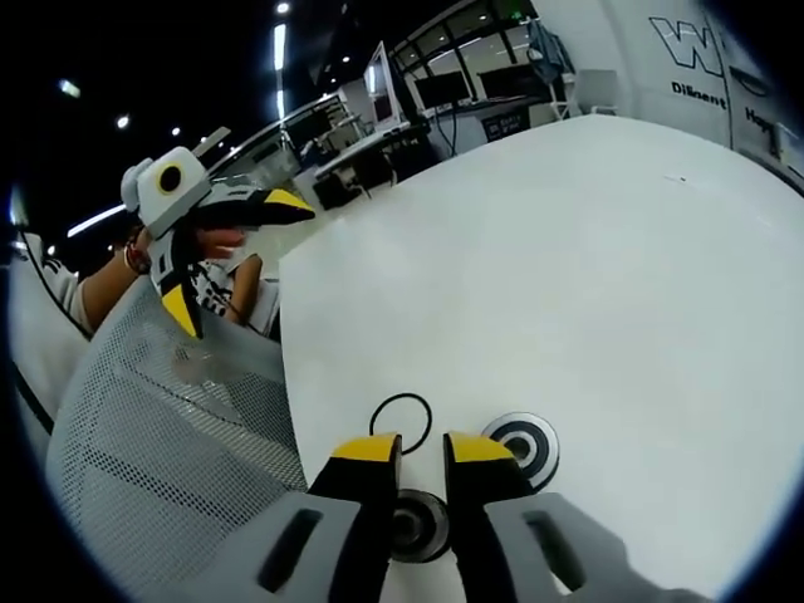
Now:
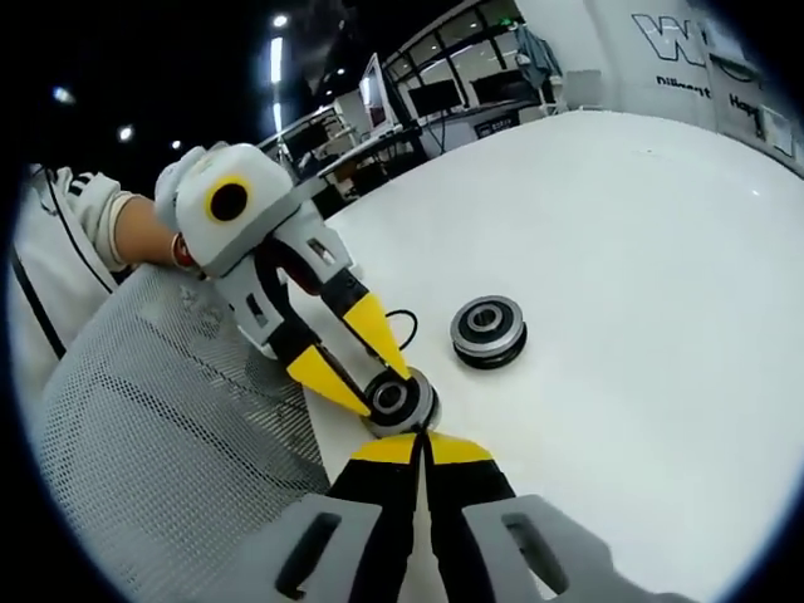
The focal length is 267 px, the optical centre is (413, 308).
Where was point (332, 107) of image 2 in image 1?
[336, 95]
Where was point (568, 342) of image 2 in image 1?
[595, 464]
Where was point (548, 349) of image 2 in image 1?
[573, 472]
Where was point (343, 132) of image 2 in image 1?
[347, 120]
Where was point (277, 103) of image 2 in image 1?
[279, 90]
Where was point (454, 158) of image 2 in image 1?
[461, 165]
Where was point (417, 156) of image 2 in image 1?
[424, 148]
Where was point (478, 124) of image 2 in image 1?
[485, 119]
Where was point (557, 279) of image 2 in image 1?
[594, 374]
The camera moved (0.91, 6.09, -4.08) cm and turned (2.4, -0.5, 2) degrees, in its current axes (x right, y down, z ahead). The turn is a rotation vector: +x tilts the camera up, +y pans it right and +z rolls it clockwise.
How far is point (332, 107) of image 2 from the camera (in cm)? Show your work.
In image 1: (336, 95)
Lens distortion: too large to triangulate
Estimated depth ≈ 386.1 cm
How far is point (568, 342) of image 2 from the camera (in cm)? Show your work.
In image 1: (595, 464)
Lens distortion: too large to triangulate
Estimated depth ≈ 13.1 cm
